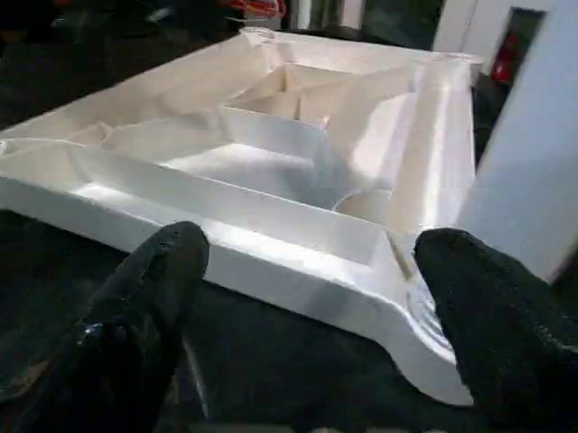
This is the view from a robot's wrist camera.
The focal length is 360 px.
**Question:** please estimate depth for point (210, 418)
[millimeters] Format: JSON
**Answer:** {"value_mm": 158}

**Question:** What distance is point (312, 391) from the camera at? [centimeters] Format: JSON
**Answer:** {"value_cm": 16.9}

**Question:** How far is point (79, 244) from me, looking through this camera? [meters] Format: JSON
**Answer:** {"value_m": 0.244}

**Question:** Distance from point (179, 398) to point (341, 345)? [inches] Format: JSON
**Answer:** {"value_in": 3.3}

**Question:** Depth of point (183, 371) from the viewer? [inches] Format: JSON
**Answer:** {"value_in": 6.9}

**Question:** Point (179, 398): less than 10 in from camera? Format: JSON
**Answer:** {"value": true}

